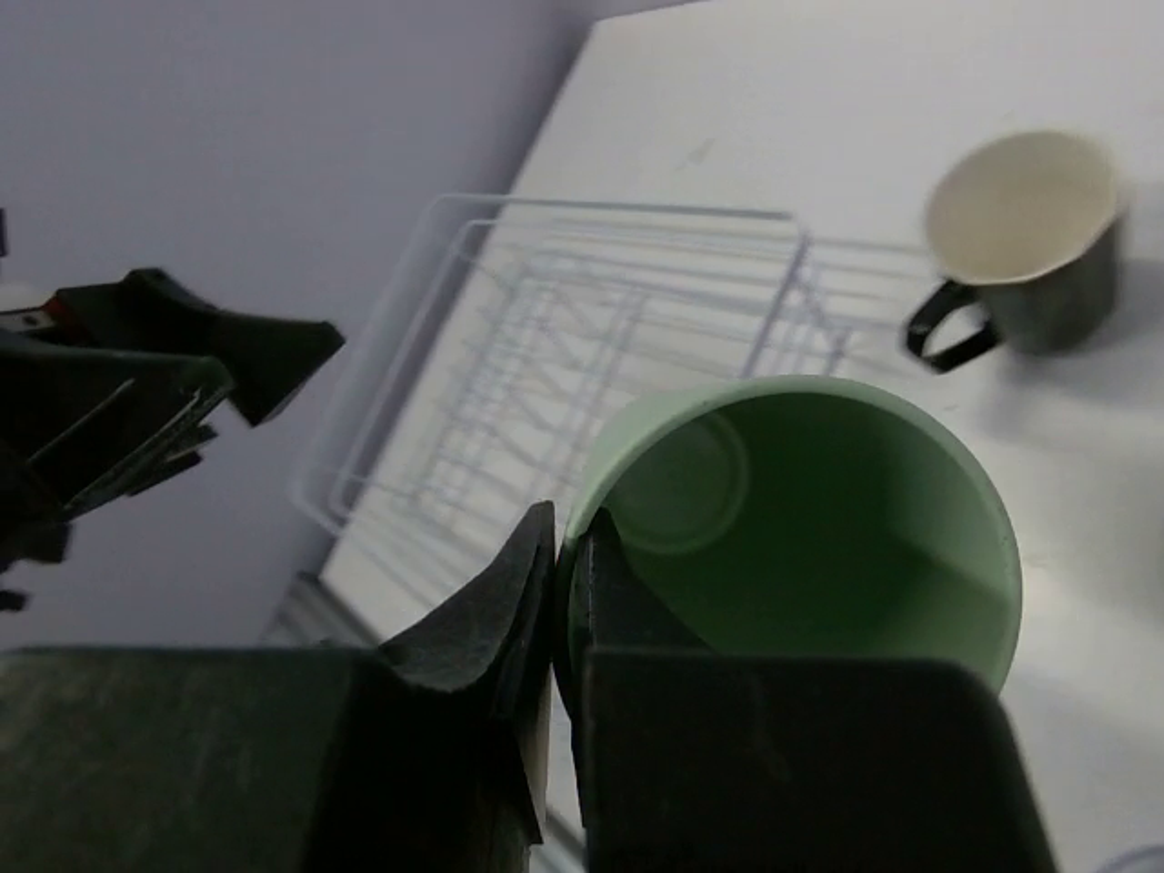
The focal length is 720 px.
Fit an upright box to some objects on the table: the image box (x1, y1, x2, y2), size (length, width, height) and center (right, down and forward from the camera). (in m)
- black and white mug: [904, 131, 1124, 373]; [0.109, 0.079, 0.110]; [0.223, -0.081, 0.371] m

